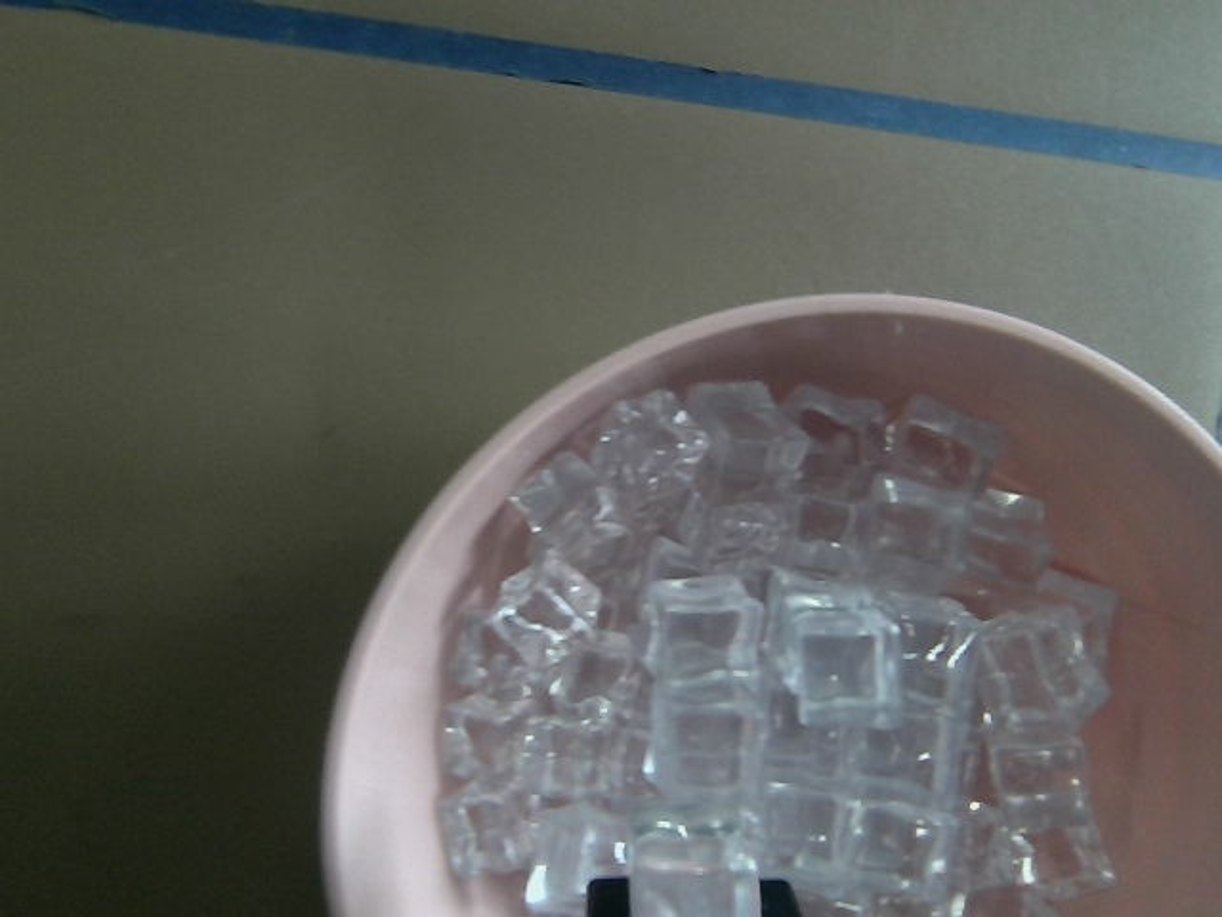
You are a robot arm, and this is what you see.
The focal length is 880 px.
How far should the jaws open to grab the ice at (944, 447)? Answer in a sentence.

The estimated width of the ice at (944, 447) is 0.018 m.

